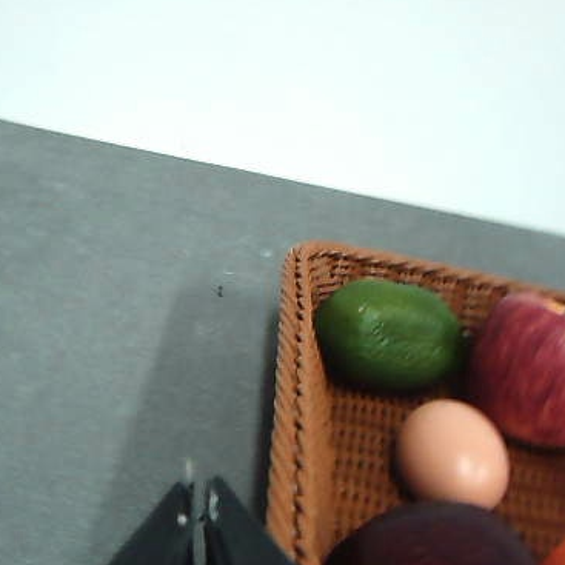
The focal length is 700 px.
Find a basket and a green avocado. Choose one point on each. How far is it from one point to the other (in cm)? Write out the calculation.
Basket: at (334, 430), depth ≈ 34.7 cm
Green avocado: at (390, 334), depth ≈ 35.3 cm
Offset across the image ≈ 5.6 cm
Depth offset = 35.3 - 34.7 = 0.6 cm
Total distance = √(offset across the image² + depth offset²) = √(5.6² + 0.6²) = 5.6 cm
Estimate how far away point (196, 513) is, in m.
0.191
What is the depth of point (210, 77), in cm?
68.9
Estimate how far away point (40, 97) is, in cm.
71.8
